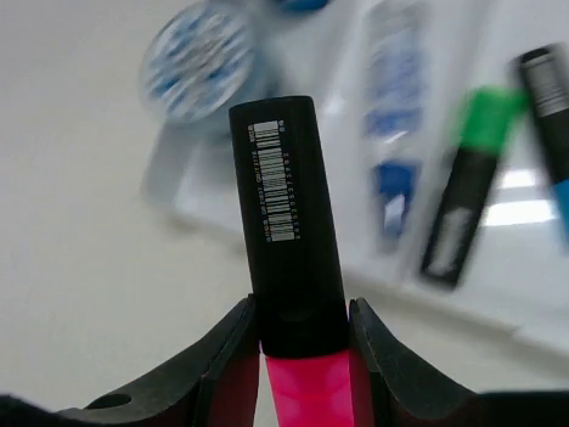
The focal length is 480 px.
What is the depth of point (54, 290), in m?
0.335
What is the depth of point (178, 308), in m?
0.303
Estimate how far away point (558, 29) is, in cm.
25.3
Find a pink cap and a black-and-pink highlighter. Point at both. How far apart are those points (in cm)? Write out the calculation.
Pink cap: at (311, 388), depth: about 13.8 cm
Black-and-pink highlighter: at (279, 161), depth: about 13.3 cm
Offset across the image: about 6.5 cm
Depth offset = 13.8 - 13.3 = 0.5 cm
Distance = sqrt(offset across the image^2 + depth offset^2) = sqrt(6.5^2 + 0.5^2) = 6.5 cm
